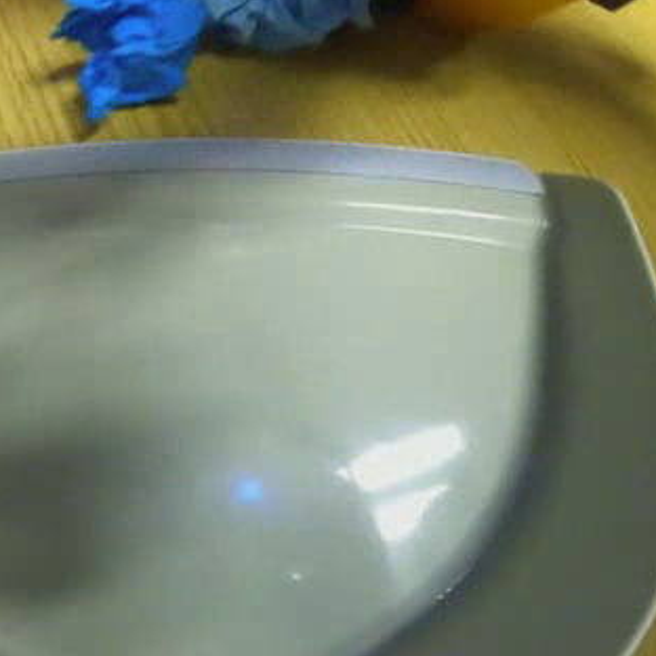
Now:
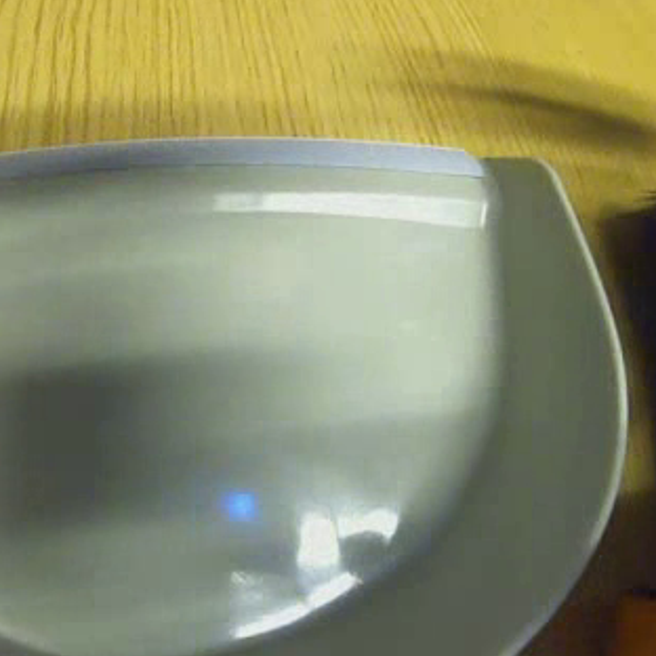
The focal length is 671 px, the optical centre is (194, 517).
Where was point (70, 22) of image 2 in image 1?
hidden
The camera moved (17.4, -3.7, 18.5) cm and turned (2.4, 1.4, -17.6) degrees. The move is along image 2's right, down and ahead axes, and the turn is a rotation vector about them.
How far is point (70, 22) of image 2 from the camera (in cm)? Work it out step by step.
In image 1: hidden, so can't triangulate
Estimated depth ≈ 14.8 cm
